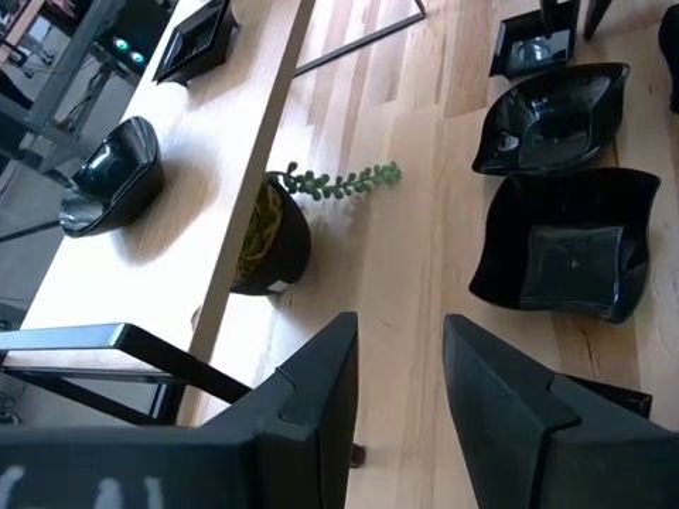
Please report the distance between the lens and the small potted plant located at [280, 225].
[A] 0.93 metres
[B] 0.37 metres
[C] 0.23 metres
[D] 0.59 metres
B
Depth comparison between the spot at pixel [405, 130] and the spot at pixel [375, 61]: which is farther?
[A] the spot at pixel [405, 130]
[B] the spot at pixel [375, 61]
B
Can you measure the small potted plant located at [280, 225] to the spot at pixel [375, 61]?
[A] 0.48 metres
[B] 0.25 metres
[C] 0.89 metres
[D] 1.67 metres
B
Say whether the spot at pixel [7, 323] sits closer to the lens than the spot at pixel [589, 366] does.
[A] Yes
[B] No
B
